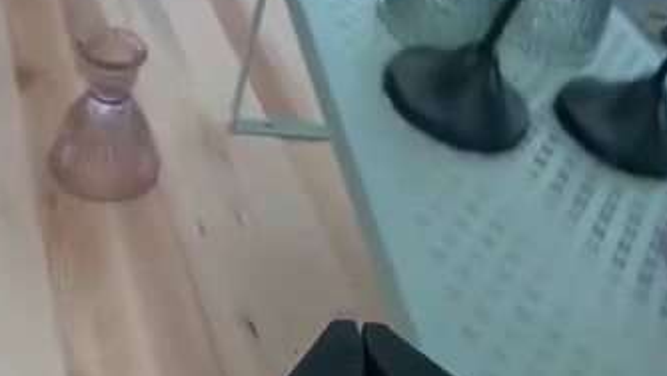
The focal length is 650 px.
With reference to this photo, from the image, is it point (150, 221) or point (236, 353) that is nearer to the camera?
point (236, 353)

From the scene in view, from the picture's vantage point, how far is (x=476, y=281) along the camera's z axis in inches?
8.71

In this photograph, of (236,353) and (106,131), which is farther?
(106,131)

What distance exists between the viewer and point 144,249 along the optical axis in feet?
1.259

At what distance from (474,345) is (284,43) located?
442 millimetres

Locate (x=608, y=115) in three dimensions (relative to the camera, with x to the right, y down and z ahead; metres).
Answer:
(0.125, -0.033, 0.307)

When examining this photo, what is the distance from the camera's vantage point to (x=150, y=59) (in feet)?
1.705

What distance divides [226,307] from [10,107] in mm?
210

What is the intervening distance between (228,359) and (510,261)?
0.178m

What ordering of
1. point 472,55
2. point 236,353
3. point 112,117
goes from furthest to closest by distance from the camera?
point 112,117, point 236,353, point 472,55

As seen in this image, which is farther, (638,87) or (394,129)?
(638,87)

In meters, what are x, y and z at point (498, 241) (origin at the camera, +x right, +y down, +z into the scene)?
(0.059, 0.020, 0.239)

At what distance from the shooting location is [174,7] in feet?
1.916

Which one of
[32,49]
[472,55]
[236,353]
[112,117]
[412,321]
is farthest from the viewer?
[32,49]

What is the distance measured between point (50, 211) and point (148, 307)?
0.089m

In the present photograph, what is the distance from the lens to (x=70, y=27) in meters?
0.519

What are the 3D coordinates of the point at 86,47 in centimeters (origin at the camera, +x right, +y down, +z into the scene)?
(-13.8, -7.8, 36.1)

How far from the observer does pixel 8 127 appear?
42.1cm

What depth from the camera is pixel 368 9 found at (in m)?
0.342

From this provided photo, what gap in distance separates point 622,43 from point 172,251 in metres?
0.298

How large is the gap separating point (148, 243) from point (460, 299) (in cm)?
23.2

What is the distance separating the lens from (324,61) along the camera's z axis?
0.966 ft

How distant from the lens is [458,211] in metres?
0.245
